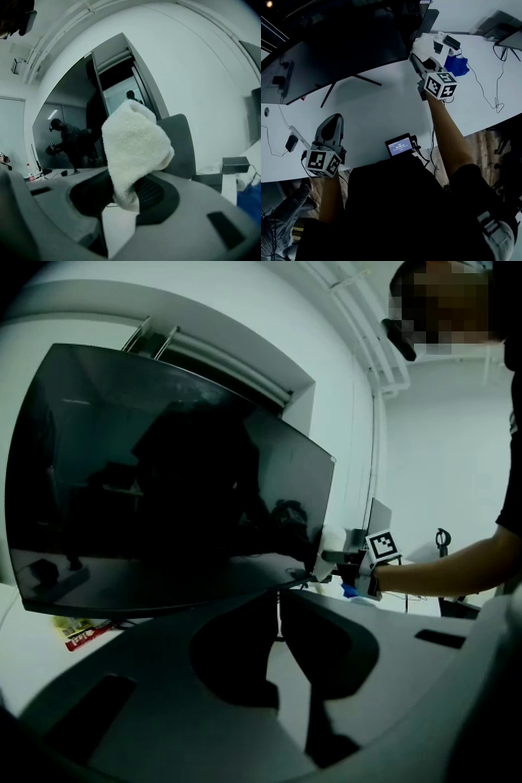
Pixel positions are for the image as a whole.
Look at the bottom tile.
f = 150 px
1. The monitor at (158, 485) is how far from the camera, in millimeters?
174 mm.
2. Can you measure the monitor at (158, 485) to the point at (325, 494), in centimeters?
36.2 cm.
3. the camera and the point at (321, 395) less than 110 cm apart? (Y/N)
Y.
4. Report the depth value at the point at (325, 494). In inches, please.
14.9 in.
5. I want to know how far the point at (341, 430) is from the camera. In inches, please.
33.0 in.
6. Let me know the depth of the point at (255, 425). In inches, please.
9.1 in.
